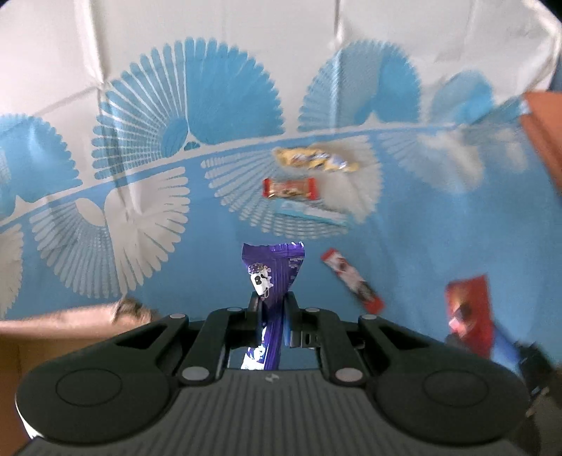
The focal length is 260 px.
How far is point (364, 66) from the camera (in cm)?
32.9
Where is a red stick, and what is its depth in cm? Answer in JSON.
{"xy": [353, 281], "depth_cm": 31.0}
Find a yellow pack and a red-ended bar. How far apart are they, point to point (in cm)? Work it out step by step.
Yellow pack: at (316, 160), depth ≈ 36.8 cm
Red-ended bar: at (290, 188), depth ≈ 35.4 cm
Difference across the image ≈ 6.0 cm
Depth difference = 36.8 − 35.4 = 1.4 cm
Total distance = √(difference across the image² + depth difference²) = √(6.0² + 1.4²) = 6.2 cm
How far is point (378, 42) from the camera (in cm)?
30.3
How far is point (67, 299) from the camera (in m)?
0.280
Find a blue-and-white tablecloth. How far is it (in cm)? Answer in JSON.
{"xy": [105, 70], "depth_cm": 22.1}
